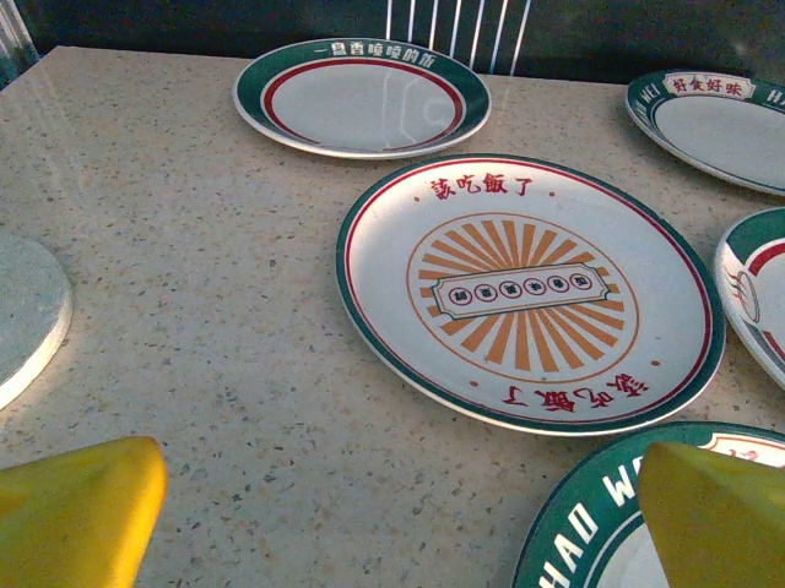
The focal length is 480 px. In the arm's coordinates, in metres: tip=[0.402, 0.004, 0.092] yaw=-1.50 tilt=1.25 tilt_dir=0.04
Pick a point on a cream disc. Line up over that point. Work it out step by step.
Cream disc: pixel (25, 306)
Going straight down, the gripper lands at: (377, 576)
Gap right in the image ≈ -0.156 m
Gap up in the image ≈ 0.093 m
Image right, in the arm's axes = (cos(yaw), sin(yaw)) = (cos(-1.50), sin(-1.50)) = (0.071, -0.997)
Image up, in the arm's axes = (-sin(yaw), cos(yaw)) = (0.997, 0.071)
Move = gap right * image right + gap up * image up = -0.156 * (0.071, -0.997) + 0.093 * (0.997, 0.071) = (0.082, 0.162) m
Target = tip + move = (0.402, 0.004) + (0.082, 0.162) = (0.484, 0.166) m
Distance to move = sqrt(0.082^2 + 0.162^2) = 0.182 m
Lined up already (within 0.02 m)? 0.182 >= 0.02, so no
